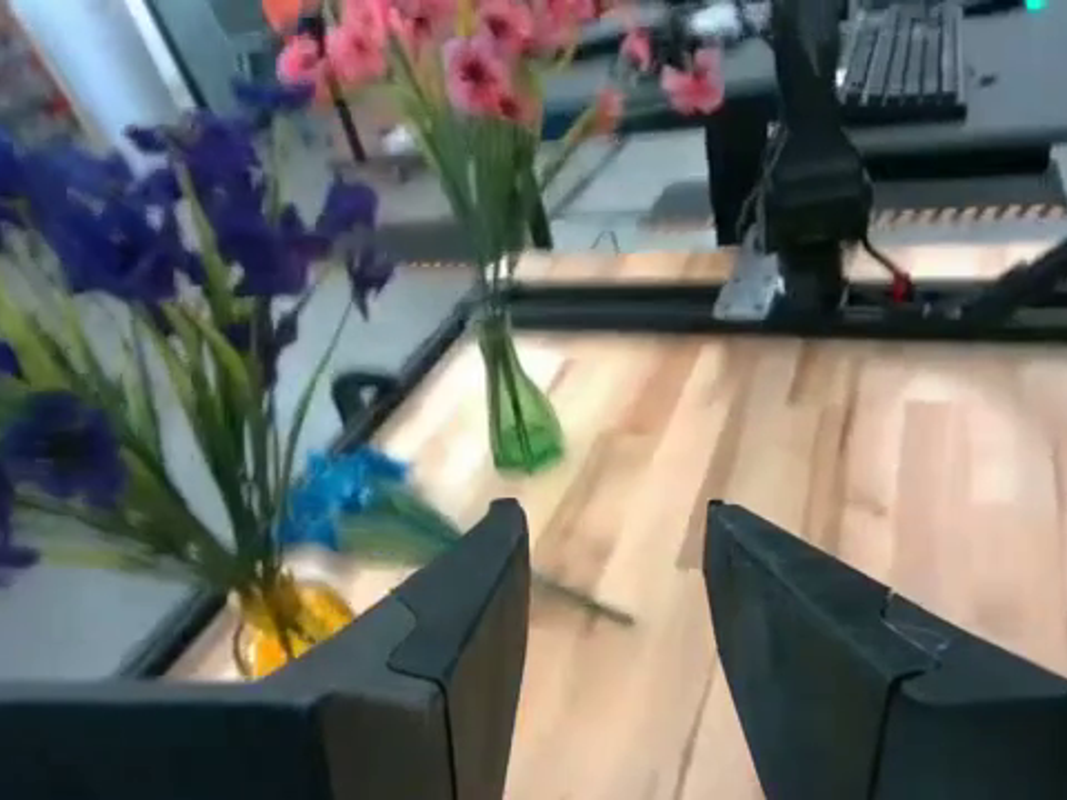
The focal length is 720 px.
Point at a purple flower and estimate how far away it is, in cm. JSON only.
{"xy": [61, 452], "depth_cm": 21.7}
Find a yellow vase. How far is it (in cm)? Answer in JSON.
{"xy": [312, 610], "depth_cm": 38.5}
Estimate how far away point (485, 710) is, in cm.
7.3
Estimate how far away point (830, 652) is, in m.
0.068
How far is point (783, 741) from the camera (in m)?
0.079
